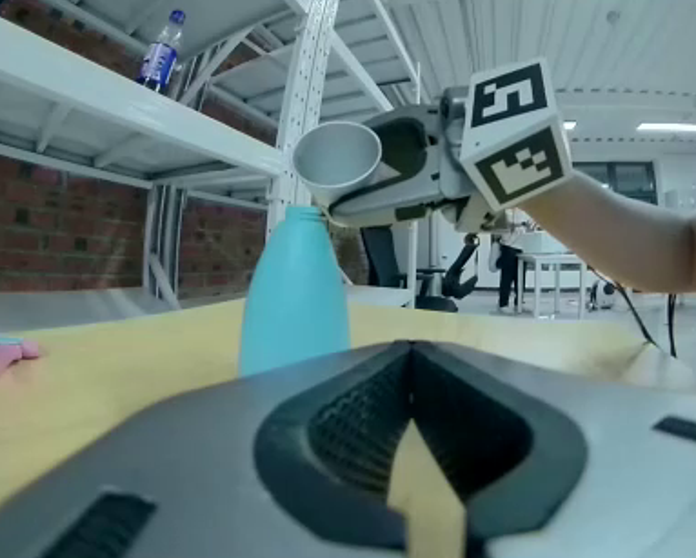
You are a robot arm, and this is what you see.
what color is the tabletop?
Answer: pale yellow
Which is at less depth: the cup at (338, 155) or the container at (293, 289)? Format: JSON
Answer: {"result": "container"}
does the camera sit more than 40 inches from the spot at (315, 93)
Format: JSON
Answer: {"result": false}
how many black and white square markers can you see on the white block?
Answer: there are two of them.
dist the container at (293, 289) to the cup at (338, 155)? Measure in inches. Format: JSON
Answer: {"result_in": 5.0}
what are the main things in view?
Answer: a teal bottle, a grey cup, two grippers, a plastic bottle on a shelf, metal racks, and someone's arm
